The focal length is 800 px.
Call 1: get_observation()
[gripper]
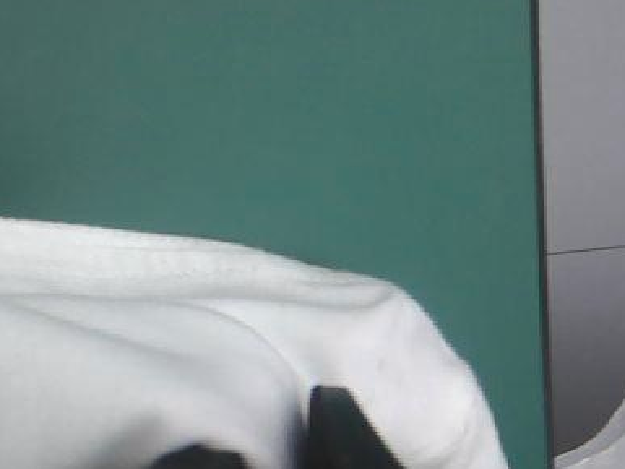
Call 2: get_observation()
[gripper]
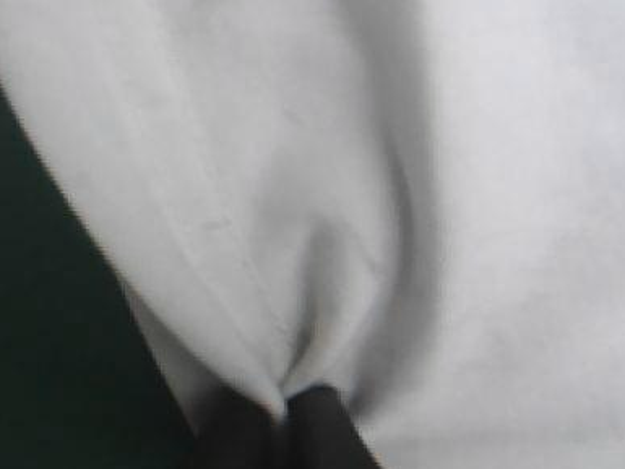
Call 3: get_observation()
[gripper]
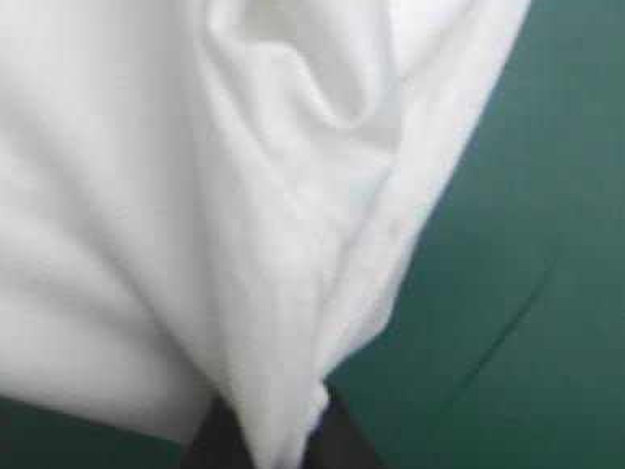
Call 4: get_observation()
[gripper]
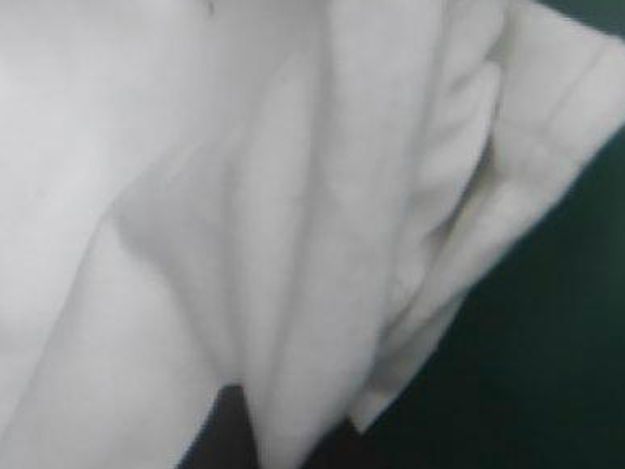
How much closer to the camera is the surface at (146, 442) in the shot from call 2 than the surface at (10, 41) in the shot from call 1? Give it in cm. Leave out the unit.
3.2
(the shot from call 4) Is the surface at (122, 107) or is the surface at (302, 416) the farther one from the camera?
surface at (122, 107)
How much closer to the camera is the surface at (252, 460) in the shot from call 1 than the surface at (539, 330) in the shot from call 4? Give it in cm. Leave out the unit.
3.7
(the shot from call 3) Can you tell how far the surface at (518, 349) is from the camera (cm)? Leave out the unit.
18.3
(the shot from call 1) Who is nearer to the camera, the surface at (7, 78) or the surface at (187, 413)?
surface at (187, 413)
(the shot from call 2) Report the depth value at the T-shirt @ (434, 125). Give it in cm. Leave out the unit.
9.8
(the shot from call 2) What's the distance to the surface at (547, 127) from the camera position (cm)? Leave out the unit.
10.1
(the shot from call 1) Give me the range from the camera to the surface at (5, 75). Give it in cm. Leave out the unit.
15.3
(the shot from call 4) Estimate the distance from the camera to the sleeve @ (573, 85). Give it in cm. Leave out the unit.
12.3
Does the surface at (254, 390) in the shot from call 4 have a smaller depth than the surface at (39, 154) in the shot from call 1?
yes
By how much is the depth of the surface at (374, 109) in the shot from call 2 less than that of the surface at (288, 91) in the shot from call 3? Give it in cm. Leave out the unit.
2.5
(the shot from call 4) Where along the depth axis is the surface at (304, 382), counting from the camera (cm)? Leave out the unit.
10.2
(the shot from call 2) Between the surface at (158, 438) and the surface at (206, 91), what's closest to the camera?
surface at (206, 91)
